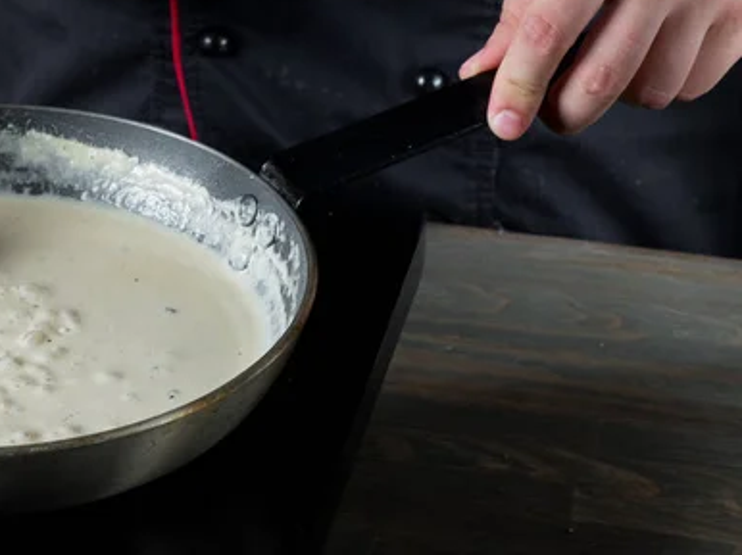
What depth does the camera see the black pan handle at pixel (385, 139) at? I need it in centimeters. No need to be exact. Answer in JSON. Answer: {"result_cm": 96}
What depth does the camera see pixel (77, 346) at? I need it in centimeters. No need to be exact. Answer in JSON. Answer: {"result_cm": 96}
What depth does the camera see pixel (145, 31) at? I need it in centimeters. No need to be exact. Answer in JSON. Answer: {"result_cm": 126}
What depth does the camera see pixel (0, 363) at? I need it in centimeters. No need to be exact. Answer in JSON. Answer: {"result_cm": 94}
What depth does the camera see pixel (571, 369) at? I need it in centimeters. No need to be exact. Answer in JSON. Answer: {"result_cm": 108}
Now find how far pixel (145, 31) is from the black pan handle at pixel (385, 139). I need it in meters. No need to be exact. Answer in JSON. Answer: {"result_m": 0.33}
